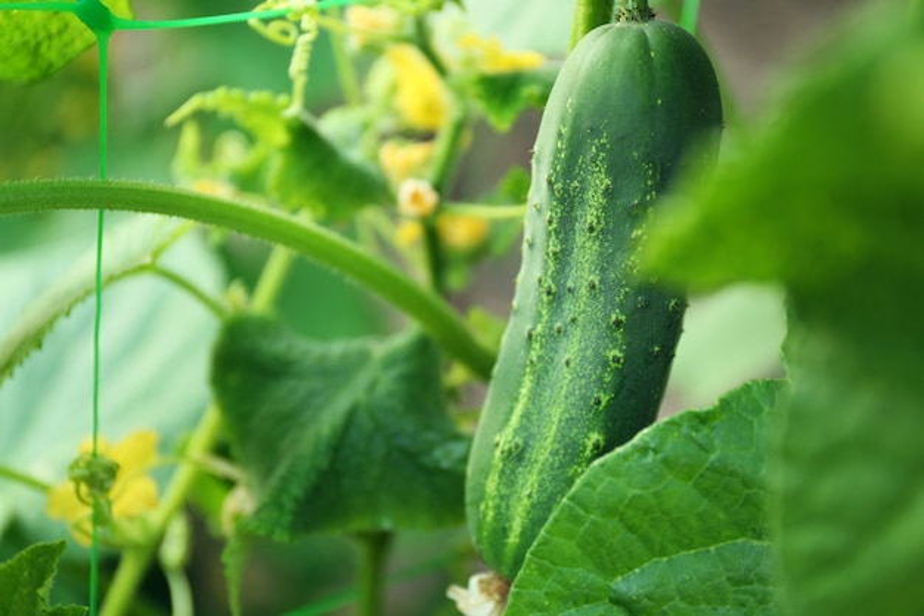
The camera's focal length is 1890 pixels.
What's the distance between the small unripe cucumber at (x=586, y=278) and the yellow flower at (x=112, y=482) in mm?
152 millimetres
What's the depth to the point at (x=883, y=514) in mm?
290 millimetres
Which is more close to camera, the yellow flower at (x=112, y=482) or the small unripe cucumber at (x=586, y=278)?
the small unripe cucumber
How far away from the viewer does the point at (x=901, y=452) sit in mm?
291 millimetres
